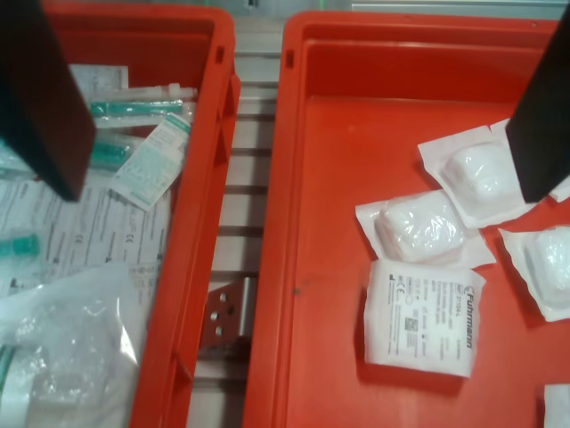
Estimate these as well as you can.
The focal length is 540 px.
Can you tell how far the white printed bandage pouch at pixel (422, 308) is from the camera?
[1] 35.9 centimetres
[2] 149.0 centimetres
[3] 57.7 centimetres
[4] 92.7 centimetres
[1]
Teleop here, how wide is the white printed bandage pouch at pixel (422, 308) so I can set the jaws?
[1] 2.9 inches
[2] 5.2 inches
[1]
